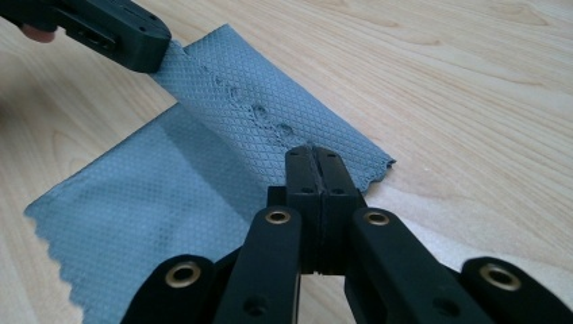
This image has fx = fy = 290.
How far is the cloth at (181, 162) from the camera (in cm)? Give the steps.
True span ≈ 15.3 cm
Edges: (42, 237), (309, 94)
Span in pixels = √((309 − 42)² + (237 − 94)²) = 303 px
Distance = focal length × true span / span in pixels = 290 × 15.3 / 303 = 14.6 cm
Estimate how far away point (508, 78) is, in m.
0.179
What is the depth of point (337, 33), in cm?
21.7
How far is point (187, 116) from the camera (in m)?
0.183
